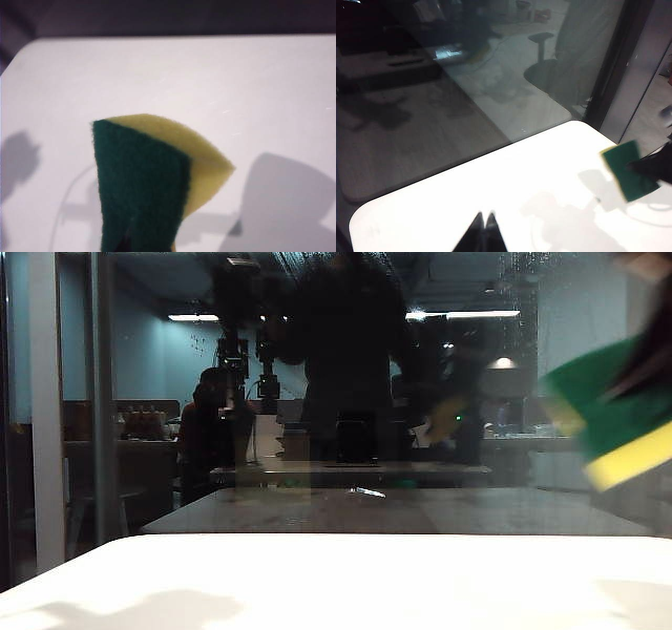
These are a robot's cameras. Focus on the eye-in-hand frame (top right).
The sponge @ column 628, row 169 or the point at column 383, row 198: which one is farther away from the camera?
Answer: The point at column 383, row 198.
The point at column 423, row 202 or the point at column 608, row 91: which one is farther away from the camera?
Answer: The point at column 608, row 91.
The point at column 612, row 130 or the table @ column 494, row 174: which one is farther away from the camera?
Answer: The point at column 612, row 130.
The point at column 472, row 195 or the point at column 573, row 170: which one is farther away from the camera?
Answer: The point at column 573, row 170.
Estimate, in the real 3D scene, the distance from the sponge @ column 628, row 169 to the table @ column 494, row 174. Use cm.
Answer: About 31.2 cm.
Is the point at column 652, row 234 less than 120 cm away from where the picture was taken?
Answer: Yes.
How far are the point at column 652, row 234 and the point at column 423, row 202 from each other (cm)?
Answer: About 50.9 cm.
